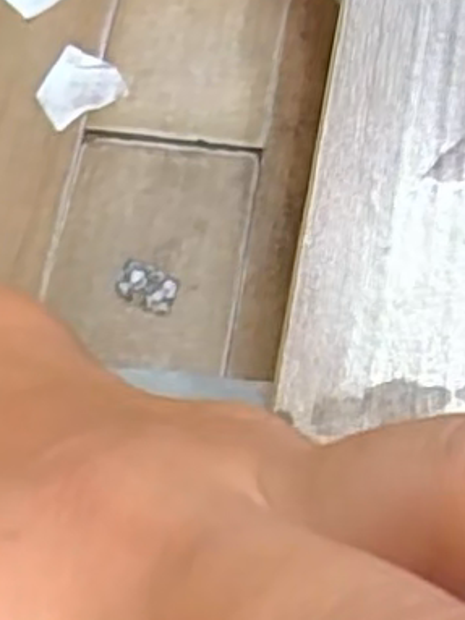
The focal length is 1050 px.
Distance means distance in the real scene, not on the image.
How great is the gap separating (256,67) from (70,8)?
0.23 metres

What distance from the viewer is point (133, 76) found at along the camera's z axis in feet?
3.59

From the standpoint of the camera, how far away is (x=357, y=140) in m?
0.21

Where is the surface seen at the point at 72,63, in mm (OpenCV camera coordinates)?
(-171, -261, 1088)

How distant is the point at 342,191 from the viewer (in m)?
0.21

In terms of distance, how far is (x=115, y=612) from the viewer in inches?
4.21

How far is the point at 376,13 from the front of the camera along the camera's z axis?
0.727ft

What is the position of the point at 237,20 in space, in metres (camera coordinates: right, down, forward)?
(0.005, -0.308, 1.082)

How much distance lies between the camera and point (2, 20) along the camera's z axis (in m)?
1.11

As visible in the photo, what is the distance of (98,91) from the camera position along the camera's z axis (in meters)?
1.06

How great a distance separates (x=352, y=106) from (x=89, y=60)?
919 millimetres

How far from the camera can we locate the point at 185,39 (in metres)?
1.09

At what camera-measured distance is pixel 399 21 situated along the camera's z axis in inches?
8.66

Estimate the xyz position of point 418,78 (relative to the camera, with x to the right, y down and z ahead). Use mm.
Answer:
(39, -49, 216)
